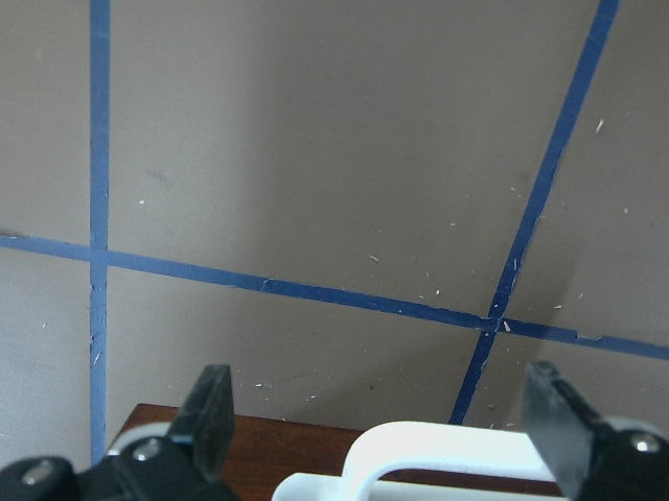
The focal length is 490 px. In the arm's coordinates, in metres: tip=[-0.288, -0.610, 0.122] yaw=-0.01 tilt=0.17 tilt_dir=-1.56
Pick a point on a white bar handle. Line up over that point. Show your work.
White bar handle: at (439, 450)
Where the gripper would land: (366, 233)
Gap right in the image ≈ 0.021 m
Gap up in the image ≈ -0.030 m
Image right, in the arm's axes = (cos(yaw), sin(yaw)) = (cos(-0.01), sin(-0.01)) = (1.000, -0.010)
Image up, in the arm's axes = (-sin(yaw), cos(yaw)) = (0.010, 1.000)
Move = gap right × image right + gap up × image up = 0.021 × (1.000, -0.010) + (-0.030) × (0.010, 1.000) = (0.021, -0.030) m
Target = tip + move = (-0.288, -0.610) + (0.021, -0.030) = (-0.267, -0.640) m
Length of the move = √(0.021² + (-0.030)²) = 0.037 m
Already lined up (within 0.02 m)? 0.037 ≥ 0.02, so no
